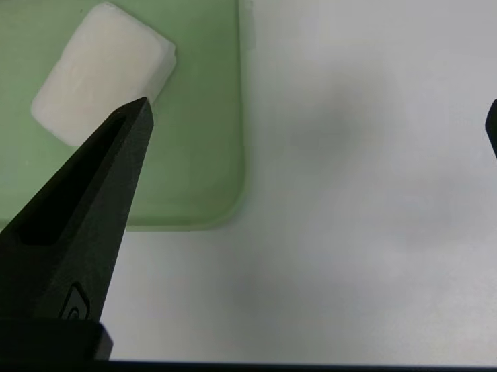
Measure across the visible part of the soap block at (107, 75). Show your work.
Actual span ~ 8.5 cm
Edge pixels: (66, 143), (141, 22)
Span in the image = sqrt((141 - 66)**2 + (143 - 22)**2) = 142 px
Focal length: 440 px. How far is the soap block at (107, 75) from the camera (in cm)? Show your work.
Distance = focal length * actual span / span in the image = 440 * 8.5 / 142 = 26.3 cm
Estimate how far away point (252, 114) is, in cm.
27.3
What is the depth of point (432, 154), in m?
0.254
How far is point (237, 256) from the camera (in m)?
0.266
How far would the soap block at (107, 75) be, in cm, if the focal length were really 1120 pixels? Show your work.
Distance = focal length * actual span / span in the image = 1120 * 8.5 / 142 = 67.0 cm
